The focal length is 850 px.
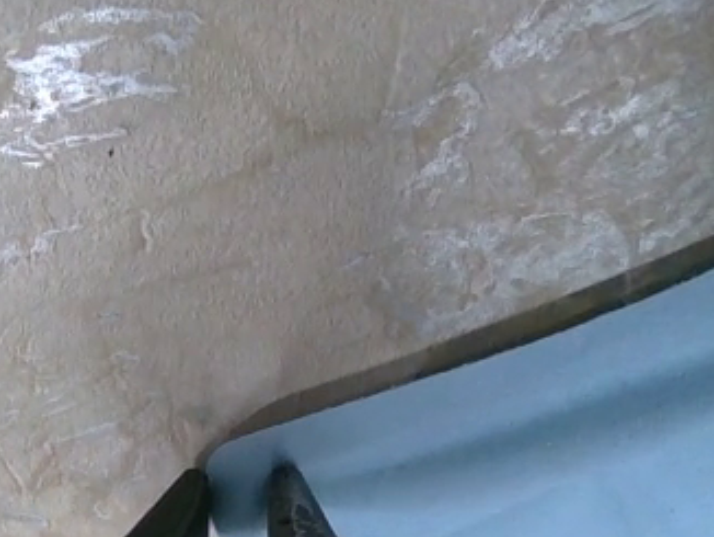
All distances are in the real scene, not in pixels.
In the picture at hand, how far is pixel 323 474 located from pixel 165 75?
72 millimetres

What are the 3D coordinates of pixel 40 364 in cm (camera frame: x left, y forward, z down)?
(5.1, 13.2, 1.5)

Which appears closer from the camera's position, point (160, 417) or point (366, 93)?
point (366, 93)

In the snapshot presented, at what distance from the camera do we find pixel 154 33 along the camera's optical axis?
4.29 inches

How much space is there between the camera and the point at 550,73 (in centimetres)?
11.6

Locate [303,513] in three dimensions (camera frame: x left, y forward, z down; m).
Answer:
(0.008, 0.116, 0.034)

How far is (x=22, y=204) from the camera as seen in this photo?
0.118m

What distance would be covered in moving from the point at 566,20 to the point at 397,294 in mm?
44

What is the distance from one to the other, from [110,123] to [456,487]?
0.280ft

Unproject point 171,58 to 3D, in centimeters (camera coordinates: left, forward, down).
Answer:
(2.4, 11.1, -2.7)

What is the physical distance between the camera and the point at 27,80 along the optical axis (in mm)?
110

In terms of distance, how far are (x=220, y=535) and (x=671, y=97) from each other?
0.341ft

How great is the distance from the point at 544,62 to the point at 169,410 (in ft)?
0.256

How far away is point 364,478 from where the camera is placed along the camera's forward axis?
0.147 meters

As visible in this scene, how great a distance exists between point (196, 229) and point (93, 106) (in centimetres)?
2.2

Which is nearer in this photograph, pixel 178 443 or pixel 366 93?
pixel 366 93

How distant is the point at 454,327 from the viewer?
13.5cm

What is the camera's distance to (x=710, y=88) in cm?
11.9

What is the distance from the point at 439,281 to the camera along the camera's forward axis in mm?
130

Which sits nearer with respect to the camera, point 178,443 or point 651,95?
point 651,95

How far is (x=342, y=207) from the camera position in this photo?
0.123 metres
